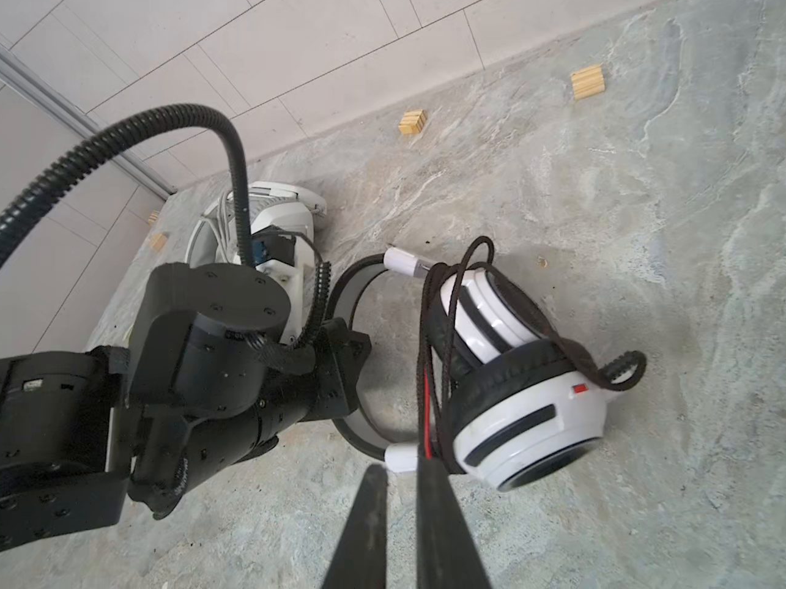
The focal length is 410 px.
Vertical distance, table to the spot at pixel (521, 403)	107 mm
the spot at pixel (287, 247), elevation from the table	133 mm
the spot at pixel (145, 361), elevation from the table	215 mm
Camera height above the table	321 mm
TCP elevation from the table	228 mm
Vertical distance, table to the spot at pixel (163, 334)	218 mm
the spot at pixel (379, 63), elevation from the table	49 mm
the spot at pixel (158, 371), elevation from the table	207 mm
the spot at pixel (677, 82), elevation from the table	0 mm
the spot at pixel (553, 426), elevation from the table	98 mm
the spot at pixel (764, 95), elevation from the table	0 mm
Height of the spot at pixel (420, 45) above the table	49 mm
